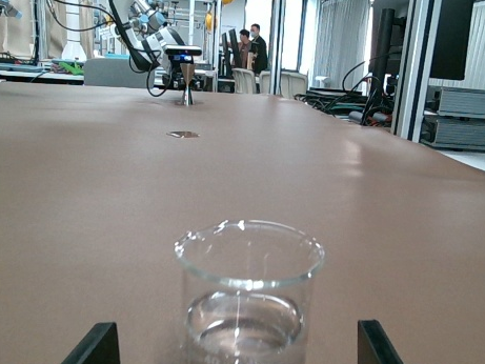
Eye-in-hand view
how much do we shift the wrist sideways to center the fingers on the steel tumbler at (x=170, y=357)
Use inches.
not in this picture

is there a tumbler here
yes

